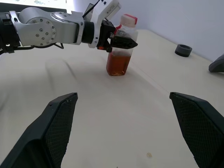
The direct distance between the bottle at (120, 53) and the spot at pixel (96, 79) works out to ninety-nine millimetres.
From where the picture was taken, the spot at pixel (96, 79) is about three hundred ninety millimetres away.
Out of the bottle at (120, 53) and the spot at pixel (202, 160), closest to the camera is the spot at pixel (202, 160).
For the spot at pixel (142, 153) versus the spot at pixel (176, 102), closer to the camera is the spot at pixel (176, 102).
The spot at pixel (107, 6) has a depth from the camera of two hundred eighty-three millimetres.
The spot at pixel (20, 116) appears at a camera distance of two hundred sixty-one millimetres.
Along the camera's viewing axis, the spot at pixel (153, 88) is three hundred ninety-four millimetres out.
